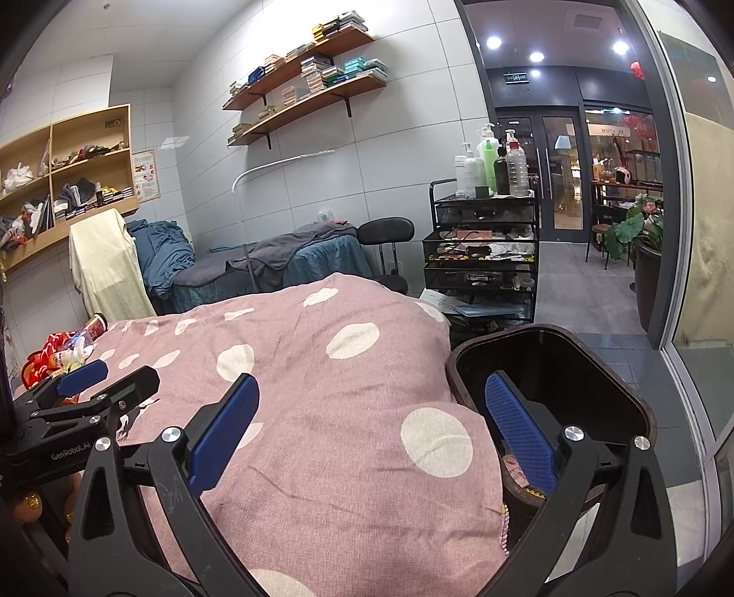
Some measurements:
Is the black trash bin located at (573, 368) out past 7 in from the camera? Yep
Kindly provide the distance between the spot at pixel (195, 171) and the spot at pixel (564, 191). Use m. 4.834 m
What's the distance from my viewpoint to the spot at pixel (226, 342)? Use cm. 44.0 cm
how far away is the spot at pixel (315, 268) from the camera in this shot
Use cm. 118.5 cm
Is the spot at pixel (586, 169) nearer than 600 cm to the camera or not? Yep
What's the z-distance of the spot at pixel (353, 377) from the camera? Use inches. 11.3 in
